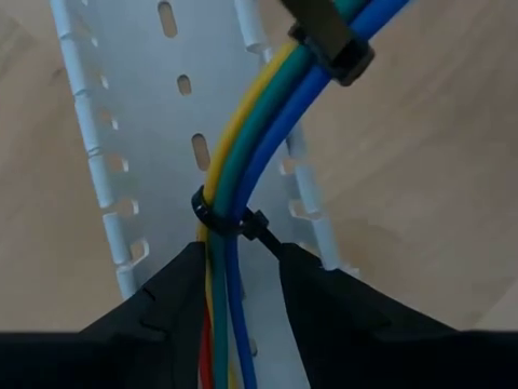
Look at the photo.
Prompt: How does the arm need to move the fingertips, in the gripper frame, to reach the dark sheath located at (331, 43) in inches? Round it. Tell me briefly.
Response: 0 inches right, 2 inches up and 1 inch back.

